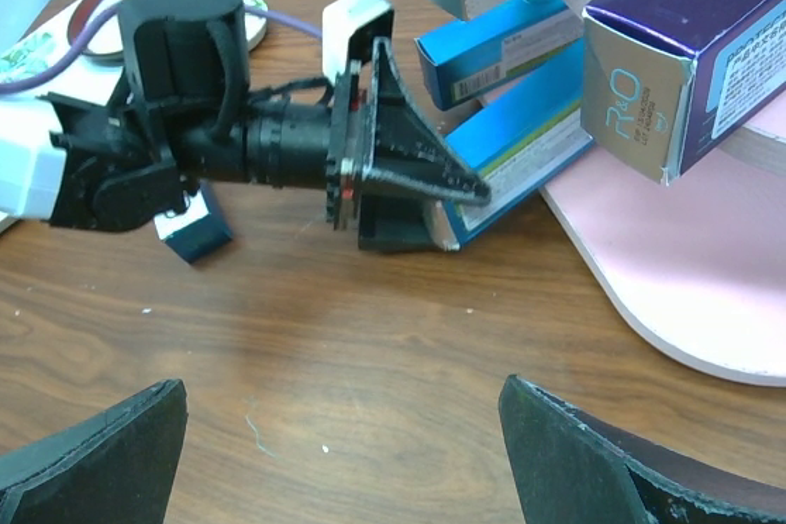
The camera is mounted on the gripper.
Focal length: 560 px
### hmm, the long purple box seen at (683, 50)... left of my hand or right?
Right

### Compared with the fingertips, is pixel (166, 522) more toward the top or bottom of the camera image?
Bottom

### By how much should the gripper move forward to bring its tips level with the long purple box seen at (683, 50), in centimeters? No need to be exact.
About 7 centimeters

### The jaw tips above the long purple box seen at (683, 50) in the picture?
No

